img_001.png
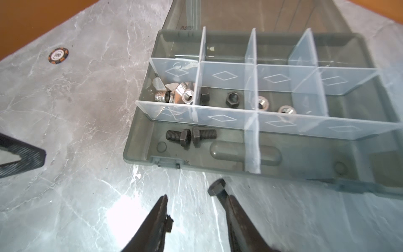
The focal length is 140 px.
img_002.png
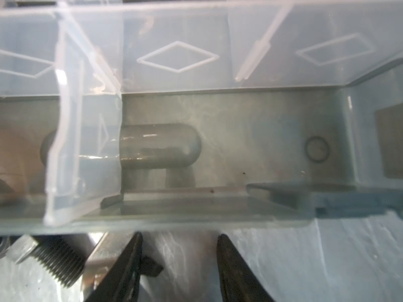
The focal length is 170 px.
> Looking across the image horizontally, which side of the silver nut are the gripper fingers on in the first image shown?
left
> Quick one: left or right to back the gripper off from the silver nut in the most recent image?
right
